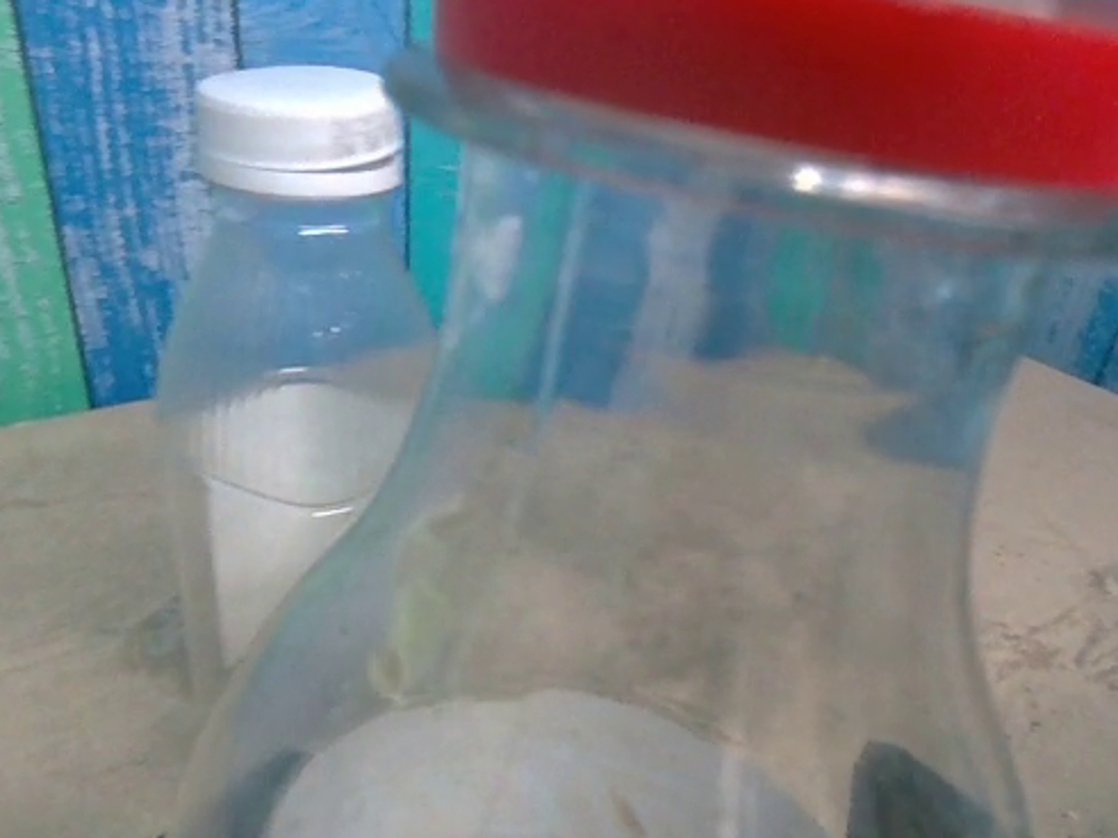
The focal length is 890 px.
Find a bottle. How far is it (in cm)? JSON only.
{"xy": [299, 344], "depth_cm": 19.2}
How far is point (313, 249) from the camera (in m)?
0.181
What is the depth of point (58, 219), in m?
0.423
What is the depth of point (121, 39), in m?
0.407
